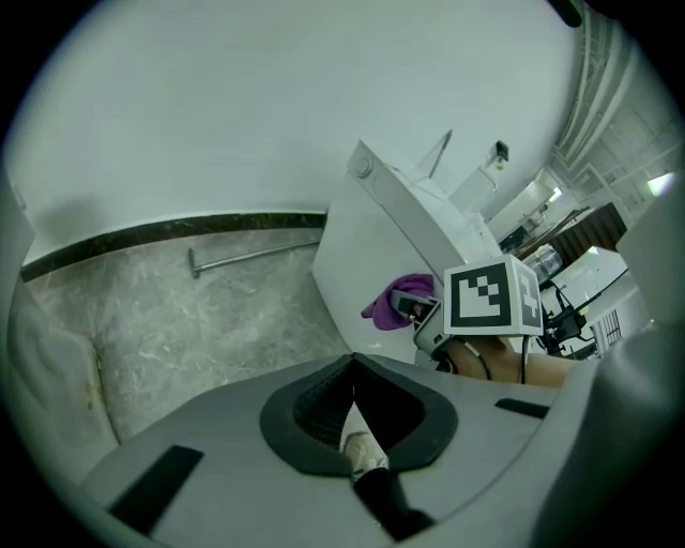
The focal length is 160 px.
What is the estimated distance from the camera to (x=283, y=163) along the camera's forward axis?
482 millimetres

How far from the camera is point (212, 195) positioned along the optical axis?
433 mm

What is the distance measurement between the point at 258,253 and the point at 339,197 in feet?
1.322

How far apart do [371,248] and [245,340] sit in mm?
454

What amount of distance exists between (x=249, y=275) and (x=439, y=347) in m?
0.609

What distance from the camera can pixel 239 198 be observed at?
1.651 feet

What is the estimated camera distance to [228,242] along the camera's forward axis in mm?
571

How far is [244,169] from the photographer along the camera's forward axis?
0.430 m

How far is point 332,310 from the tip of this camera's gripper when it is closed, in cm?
49.7

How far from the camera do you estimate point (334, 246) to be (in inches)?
19.35

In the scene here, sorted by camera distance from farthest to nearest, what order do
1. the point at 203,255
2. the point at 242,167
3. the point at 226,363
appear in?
1. the point at 203,255
2. the point at 242,167
3. the point at 226,363

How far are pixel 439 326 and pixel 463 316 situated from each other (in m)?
0.030

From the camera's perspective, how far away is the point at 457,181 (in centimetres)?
102.8

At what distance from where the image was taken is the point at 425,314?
185 mm

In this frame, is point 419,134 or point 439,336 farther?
point 419,134

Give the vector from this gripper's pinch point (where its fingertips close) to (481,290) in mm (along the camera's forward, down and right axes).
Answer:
(10, -39, 110)

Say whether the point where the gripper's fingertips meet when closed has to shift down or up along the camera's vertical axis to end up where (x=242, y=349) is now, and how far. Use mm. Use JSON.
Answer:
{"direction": "down", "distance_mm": 170}

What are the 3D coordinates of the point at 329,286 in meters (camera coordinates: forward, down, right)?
(0.570, 0.041, -0.065)

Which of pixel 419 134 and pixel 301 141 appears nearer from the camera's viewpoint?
pixel 301 141

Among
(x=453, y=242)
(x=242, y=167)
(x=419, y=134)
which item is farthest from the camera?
(x=419, y=134)

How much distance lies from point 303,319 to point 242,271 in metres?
0.289

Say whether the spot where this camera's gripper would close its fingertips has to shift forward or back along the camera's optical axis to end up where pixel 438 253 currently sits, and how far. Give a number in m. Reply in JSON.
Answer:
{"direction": "forward", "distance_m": 0.141}

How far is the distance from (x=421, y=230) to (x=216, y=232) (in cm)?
74.2

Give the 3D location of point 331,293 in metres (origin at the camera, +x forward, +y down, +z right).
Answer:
(0.571, 0.068, -0.058)

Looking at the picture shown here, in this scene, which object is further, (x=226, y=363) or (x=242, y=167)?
(x=242, y=167)

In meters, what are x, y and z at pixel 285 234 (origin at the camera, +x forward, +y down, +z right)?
(0.733, -0.190, -0.296)

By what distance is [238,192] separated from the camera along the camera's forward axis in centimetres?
48.2
